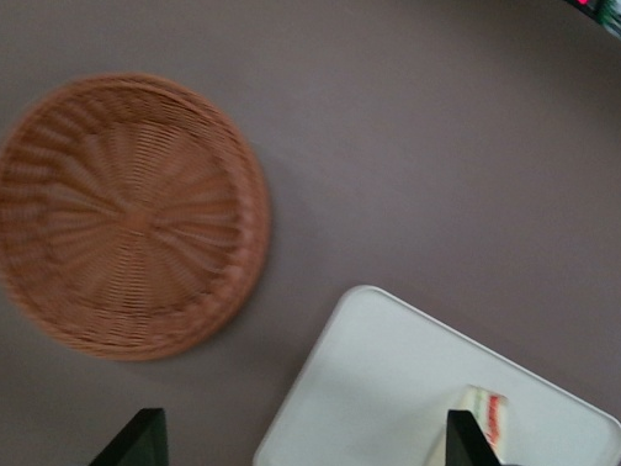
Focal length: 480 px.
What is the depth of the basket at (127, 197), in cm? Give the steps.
Actual size ≈ 28.8 cm
Opposite edges: (128, 74), (128, 359)
Size in pixels = 359 − 74 = 285 px
Depth = focal length × actual size / size in pixels = 480 × 28.8 / 285 = 48.5 cm
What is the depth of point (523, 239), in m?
0.549
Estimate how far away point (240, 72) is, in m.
0.534
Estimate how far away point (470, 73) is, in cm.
54.1
